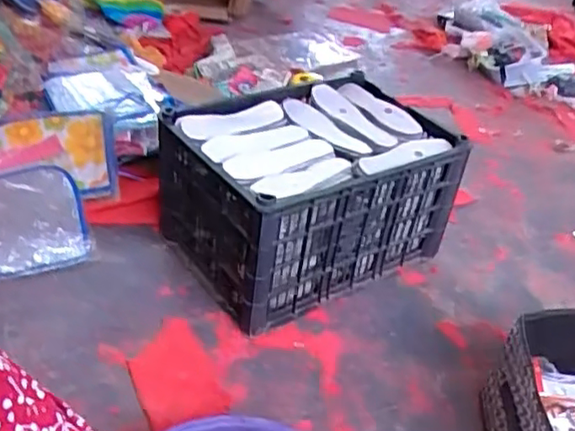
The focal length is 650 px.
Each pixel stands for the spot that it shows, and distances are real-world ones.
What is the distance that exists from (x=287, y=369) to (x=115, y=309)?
0.354 metres

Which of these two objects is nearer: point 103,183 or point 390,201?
point 390,201

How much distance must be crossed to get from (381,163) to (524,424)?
1.702 ft

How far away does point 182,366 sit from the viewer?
107.3cm

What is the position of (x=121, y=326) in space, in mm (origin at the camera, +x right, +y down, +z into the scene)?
(-298, 200, 1182)

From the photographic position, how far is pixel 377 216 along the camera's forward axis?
119.5cm

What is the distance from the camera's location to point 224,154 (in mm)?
1162

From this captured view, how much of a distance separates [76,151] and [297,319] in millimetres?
661

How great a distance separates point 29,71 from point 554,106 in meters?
1.566

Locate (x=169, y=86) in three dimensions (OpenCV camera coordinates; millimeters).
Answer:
(-342, -376, 1903)

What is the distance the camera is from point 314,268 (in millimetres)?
1195

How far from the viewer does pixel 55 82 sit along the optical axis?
5.712ft

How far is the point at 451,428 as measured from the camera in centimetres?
99.9

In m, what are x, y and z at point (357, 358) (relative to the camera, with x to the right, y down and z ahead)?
(0.121, 0.246, 1.114)

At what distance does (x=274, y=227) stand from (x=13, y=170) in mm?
740

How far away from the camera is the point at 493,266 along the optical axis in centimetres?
135.2

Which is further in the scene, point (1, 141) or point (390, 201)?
point (1, 141)

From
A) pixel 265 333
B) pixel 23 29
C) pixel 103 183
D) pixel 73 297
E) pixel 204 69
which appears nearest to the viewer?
pixel 265 333

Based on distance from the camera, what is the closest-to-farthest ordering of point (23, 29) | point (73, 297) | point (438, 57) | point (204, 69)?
1. point (73, 297)
2. point (23, 29)
3. point (204, 69)
4. point (438, 57)

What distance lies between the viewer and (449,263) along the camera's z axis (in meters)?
1.468

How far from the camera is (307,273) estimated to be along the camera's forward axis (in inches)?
46.72

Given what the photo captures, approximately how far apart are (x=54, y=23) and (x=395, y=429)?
64.88 inches

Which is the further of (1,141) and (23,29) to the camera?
(23,29)
